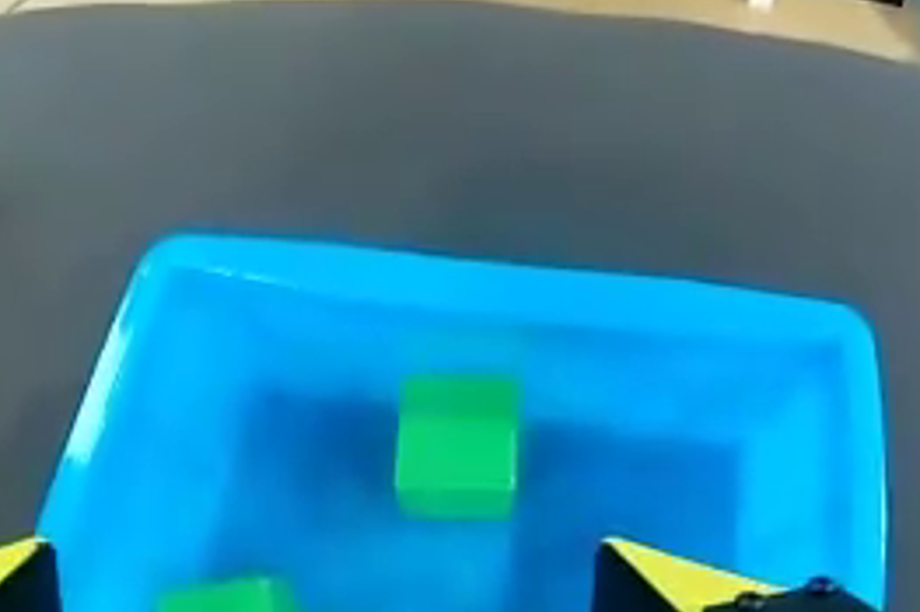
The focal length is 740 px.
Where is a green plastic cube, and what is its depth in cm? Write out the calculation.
Location: (456, 421)
Endpoints: (397, 449), (519, 449)
Size in pixels = 519 − 397 = 122 px
Actual size ≈ 3.0 cm
Depth = focal length × actual size / size in pixels = 740 × 3.0 / 122 = 18.2 cm
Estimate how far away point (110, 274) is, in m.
0.265
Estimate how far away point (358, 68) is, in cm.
29.6
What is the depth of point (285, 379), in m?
0.215
